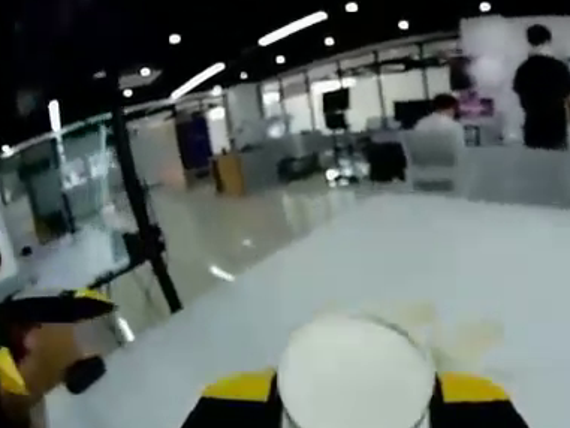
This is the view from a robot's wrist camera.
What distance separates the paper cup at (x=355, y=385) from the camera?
0.1m
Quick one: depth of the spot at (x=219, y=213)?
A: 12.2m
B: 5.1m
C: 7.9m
B
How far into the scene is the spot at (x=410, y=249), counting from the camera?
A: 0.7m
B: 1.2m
A
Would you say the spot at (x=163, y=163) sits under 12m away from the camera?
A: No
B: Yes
B
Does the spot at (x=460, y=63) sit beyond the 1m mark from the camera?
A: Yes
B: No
A
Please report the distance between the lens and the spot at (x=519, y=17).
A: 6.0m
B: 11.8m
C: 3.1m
C
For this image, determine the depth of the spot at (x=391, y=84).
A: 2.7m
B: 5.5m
B
